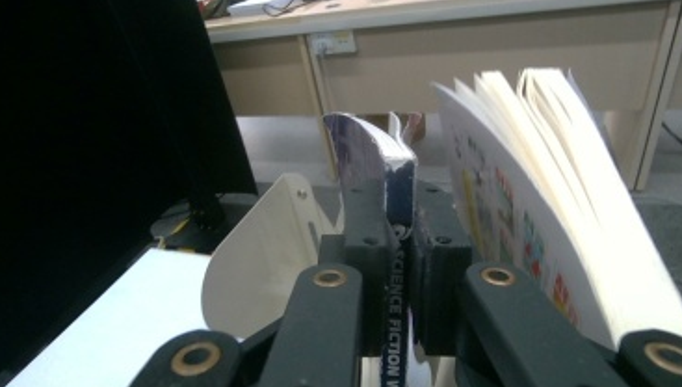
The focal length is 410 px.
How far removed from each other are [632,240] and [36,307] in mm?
1526

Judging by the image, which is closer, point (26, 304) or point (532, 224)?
point (532, 224)

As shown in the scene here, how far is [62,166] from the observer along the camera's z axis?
1.265 meters

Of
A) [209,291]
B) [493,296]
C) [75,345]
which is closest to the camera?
[493,296]

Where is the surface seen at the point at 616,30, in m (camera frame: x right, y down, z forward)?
(0.831, -0.491, 1.172)

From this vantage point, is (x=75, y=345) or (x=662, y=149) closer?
(x=75, y=345)

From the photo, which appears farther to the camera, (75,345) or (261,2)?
(261,2)

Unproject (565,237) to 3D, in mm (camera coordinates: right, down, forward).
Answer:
(66, 13, 117)

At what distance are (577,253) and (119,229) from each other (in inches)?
64.71

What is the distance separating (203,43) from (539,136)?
1366 millimetres

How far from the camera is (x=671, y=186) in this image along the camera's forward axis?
4.710 ft

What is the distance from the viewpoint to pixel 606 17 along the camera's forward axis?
116.0 cm

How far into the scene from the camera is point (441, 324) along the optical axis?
81 millimetres

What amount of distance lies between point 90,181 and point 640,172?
75.50 inches

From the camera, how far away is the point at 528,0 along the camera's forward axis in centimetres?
119.2

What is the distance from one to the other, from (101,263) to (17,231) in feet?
1.018

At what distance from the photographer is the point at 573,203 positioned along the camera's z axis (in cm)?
12.7

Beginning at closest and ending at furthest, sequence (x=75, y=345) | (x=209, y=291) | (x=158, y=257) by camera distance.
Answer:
(x=209, y=291) < (x=75, y=345) < (x=158, y=257)

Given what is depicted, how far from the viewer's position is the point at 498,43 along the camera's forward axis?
1.306 meters

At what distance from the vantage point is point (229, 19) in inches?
66.17

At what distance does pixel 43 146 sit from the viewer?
1208 mm

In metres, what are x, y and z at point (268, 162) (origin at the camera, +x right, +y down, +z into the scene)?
(-0.380, -0.163, 2.148)

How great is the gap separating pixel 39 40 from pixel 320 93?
908 mm
